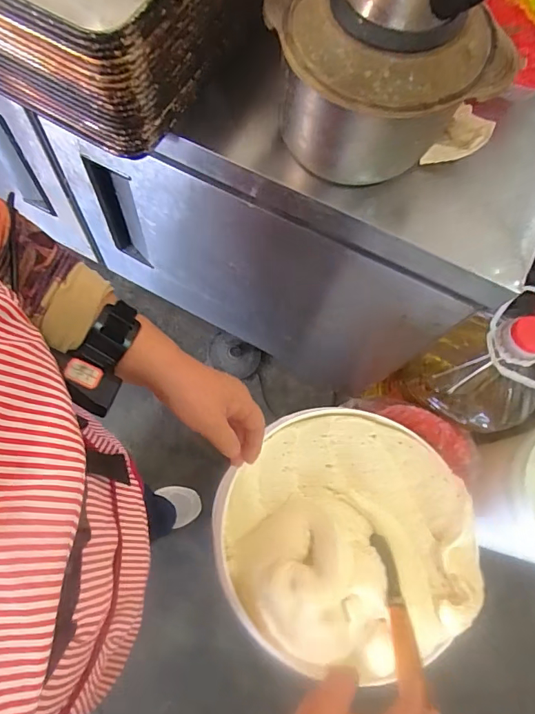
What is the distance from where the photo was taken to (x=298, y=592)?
20.42 inches

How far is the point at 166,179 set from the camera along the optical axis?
68.9 centimetres

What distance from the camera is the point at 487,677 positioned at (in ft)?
3.784

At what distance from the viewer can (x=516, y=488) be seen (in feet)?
3.572

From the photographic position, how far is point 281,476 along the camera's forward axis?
607 mm

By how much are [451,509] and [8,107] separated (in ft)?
2.852

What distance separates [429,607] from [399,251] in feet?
1.363

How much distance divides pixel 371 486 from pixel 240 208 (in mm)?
417

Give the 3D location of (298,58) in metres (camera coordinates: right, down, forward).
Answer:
(0.024, -0.290, 0.451)

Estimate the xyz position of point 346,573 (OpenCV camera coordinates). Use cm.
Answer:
(7.8, 23.4, 52.8)

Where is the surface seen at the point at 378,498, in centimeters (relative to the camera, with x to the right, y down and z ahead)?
(12.6, 17.2, 59.9)

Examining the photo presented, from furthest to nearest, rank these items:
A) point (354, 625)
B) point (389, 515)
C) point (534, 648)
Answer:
1. point (534, 648)
2. point (389, 515)
3. point (354, 625)

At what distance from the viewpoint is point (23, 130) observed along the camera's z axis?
0.744 m

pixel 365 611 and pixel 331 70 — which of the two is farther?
pixel 365 611

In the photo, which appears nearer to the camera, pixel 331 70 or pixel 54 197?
pixel 331 70

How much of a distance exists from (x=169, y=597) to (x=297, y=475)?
0.748 metres

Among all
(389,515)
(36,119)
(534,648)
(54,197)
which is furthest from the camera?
(534,648)

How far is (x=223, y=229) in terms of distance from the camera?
74.4 centimetres

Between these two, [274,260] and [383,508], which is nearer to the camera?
[383,508]

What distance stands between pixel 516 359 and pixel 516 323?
0.065 metres

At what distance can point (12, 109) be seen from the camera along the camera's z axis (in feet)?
2.287

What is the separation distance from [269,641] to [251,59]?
71.4 centimetres

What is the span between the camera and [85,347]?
1.238 ft
